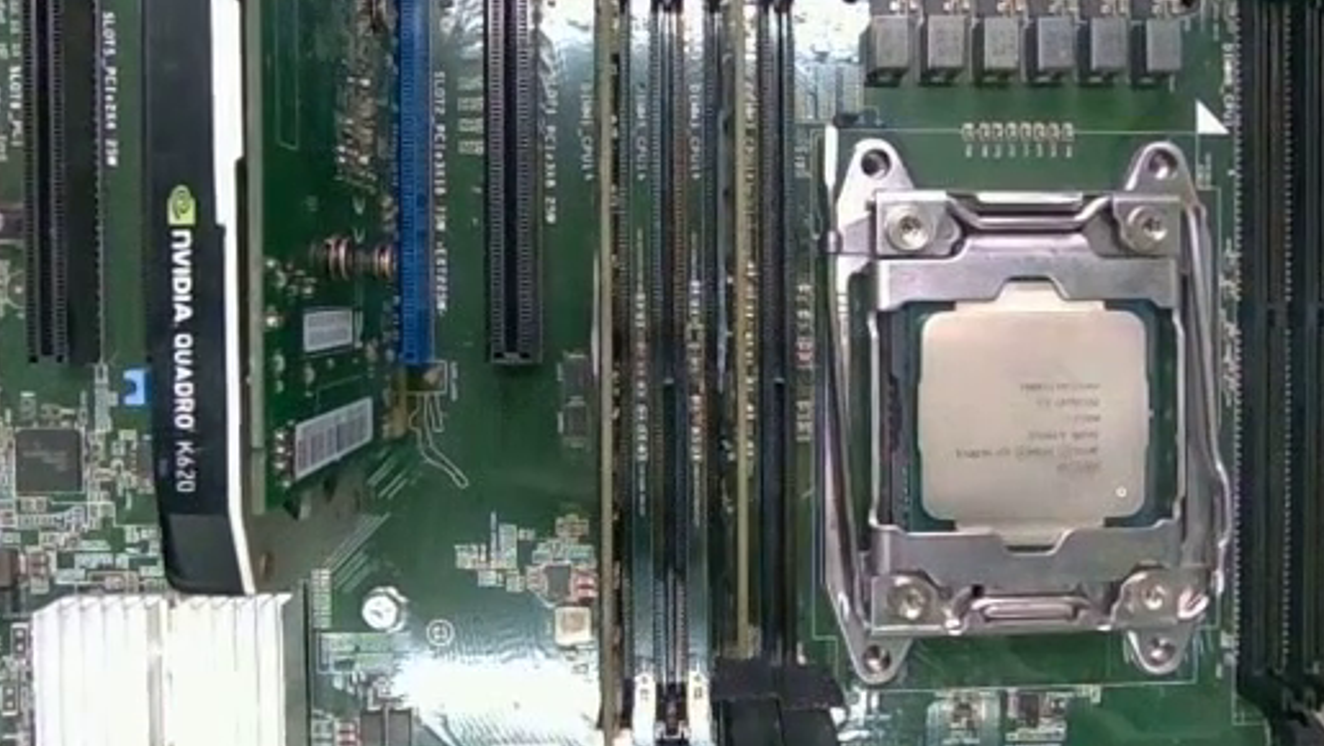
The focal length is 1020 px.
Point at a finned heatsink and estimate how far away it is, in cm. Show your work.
Position in the image: (160, 708)
Edges: (32, 721), (296, 715)
Apparent size = sqrt((296 - 32)^2 + (721 - 715)^2) = 264 px
True size ≈ 4.5 cm
Distance from the camera = focal length * true size / apparent size = 1020 * 4.5 / 264 = 17.4 cm
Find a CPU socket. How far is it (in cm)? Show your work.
Position in the image: (1034, 418)
Edges: (1025, 194), (1025, 631)
Apparent size = 631 - 194 = 437 px
True size ≈ 8.3 cm
Distance from the camera = focal length * true size / apparent size = 1020 * 8.3 / 437 = 19.4 cm
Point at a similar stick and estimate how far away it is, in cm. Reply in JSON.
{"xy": [608, 327], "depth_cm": 18.2}
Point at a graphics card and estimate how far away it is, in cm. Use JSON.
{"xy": [194, 199], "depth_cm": 12.0}
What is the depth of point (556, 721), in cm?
19.3
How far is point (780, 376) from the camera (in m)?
0.192
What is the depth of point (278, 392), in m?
0.124
